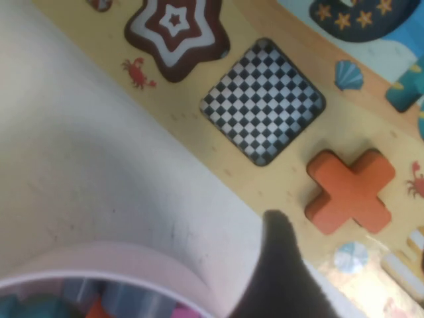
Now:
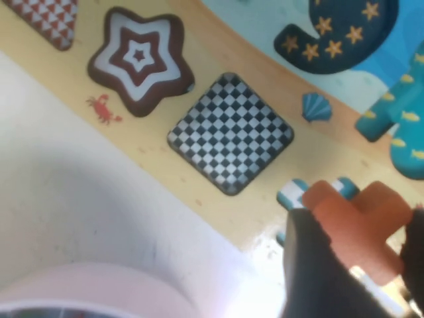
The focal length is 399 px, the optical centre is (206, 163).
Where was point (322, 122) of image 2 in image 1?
[354, 91]
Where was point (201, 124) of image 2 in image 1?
[232, 93]
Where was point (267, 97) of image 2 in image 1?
[302, 64]
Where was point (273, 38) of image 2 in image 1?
[308, 5]
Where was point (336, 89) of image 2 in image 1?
[368, 58]
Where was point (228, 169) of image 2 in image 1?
[258, 139]
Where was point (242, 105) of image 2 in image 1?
[274, 73]
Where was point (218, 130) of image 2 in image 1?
[250, 98]
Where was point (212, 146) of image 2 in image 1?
[243, 116]
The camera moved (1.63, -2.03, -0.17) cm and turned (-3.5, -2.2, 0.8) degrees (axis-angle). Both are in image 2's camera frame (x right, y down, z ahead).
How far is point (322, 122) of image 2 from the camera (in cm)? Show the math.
In image 1: (354, 91)
Lens distortion: small
With the camera's turn undone = (354, 91) rotated by (3.5, 2.2, -0.8) degrees = (373, 62)
Disparity in y = 62 - 122 = -60 px
Pixels from centre = 62 - 163 = -101 px
Depth = (focal length × move down - pixels from centre × move ahead) / disparity = (399 × (-2.03) - (-101) × (-0.17)) / (-60) = (-809.97 - 17.17) / (-60) = -827.14 / (-60) = 13.8 cm
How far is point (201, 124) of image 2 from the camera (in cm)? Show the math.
In image 1: (232, 93)
Lens distortion: small
With the camera's turn undone = (232, 93) rotated by (3.5, 2.2, -0.8) degrees = (247, 67)
Disparity in y = 67 - 124 = -57 px
Pixels from centre = 67 - 163 = -96 px
Depth = (focal length × move down - pixels from centre × move ahead) / disparity = (399 × (-2.03) - (-96) × (-0.17)) / (-57) = (-809.97 - 16.32) / (-57) = -826.29 / (-57) = 14.5 cm
